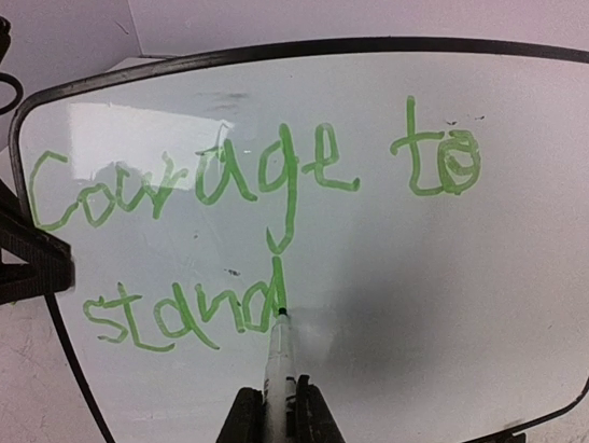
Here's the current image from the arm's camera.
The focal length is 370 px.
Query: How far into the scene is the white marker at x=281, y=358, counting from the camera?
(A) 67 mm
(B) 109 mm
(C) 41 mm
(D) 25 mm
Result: (B) 109 mm
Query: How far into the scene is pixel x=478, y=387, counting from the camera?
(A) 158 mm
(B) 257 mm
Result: (A) 158 mm
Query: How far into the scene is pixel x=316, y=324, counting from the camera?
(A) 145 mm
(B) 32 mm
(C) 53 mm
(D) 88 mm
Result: (A) 145 mm
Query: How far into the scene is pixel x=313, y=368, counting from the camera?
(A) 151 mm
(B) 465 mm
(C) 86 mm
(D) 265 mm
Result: (A) 151 mm
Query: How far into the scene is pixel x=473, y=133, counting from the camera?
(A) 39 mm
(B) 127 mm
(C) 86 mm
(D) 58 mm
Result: (B) 127 mm
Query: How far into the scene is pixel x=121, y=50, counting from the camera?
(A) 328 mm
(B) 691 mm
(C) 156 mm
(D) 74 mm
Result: (B) 691 mm
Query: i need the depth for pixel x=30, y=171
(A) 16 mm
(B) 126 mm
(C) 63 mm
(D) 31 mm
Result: (B) 126 mm
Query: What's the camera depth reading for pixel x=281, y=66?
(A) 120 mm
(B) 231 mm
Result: (A) 120 mm
